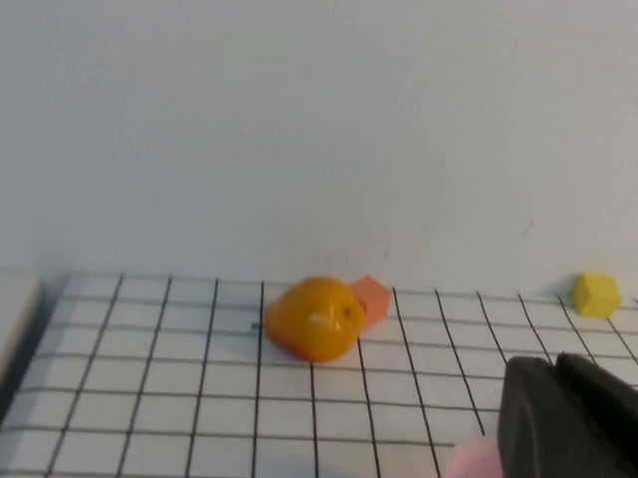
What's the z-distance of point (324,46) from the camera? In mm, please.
500 mm
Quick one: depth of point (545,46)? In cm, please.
52.1 cm
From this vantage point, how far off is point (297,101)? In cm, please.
52.5 cm
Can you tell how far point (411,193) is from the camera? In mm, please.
595 mm
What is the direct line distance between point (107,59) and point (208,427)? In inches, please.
11.9 in
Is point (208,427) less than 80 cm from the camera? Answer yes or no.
yes
